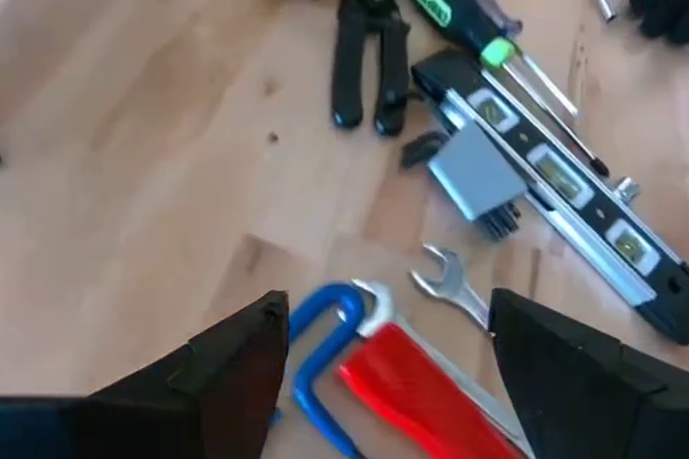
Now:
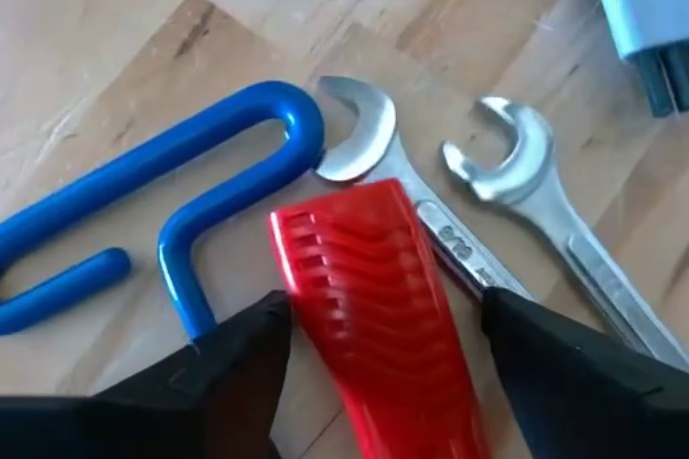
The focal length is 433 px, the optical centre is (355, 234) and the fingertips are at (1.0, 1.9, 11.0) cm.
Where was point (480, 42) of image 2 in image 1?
[402, 225]
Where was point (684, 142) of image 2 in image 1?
[507, 250]
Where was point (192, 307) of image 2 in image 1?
[321, 417]
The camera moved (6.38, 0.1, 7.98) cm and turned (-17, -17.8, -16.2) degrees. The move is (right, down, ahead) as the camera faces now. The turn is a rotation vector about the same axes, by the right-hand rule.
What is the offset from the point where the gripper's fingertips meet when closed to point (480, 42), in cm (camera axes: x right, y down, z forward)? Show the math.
Same point in image 1: (402, 225)
Lens distortion: small
Corrected for the turn = (402, 225) rotated by (17, 17.8, 16.2) degrees = (574, 122)
Parallax in x = 574 − 480 = 94 px
Pixels from centre = 574 − 355 = 219 px
Depth = (focal length × move right − pixels from centre × move ahead) ÷ parallax = (433 × 6.38 − 219 × 7.98) ÷ 94 = (2762.54 − 1747.62) ÷ 94 = 1014.92 ÷ 94 = 10.8 cm
Right of the camera = (x − centre x) × depth ÷ focal length = (480 − 355) × 10.8 ÷ 433 = 3.1 cm
Down from the camera = (y − centre y) × depth ÷ focal length = (42 − 234) × 10.8 ÷ 433 = -4.8 cm
From the fingertips = (right, down, depth) − fingertips = (3.1, -4.8, 10.8) − (1.0, 1.9, 11.0) = (2.1, -6.7, -0.2) cm
Between the fingers? no
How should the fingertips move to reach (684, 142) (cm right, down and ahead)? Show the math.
Same point in image 1: (507, 250)
Lens distortion: small
Corrected for the turn = (507, 250) rotated by (17, 17.8, 16.2) degrees = (694, 184)
Parallax in y = 184 − 142 = 42 px
Pixels from centre = 184 − 234 = -50 px
Depth = (focal length × move down − pixels from centre × move ahead) ÷ parallax = (433 × 0.1 − (-50) × 7.98) ÷ 42 = (43.3 − (-399)) ÷ 42 = 442.3 ÷ 42 = 10.5 cm
Right of the camera = (x − centre x) × depth ÷ focal length = (684 − 355) × 10.5 ÷ 433 = 8.0 cm
Down from the camera = (y − centre y) × depth ÷ focal length = (142 − 234) × 10.5 ÷ 433 = -2.2 cm
From the fingertips = (right, down, depth) − fingertips = (8.0, -2.2, 10.5) − (1.0, 1.9, 11.0) = (7.0, -4.1, -0.5) cm
Between the fingers? no
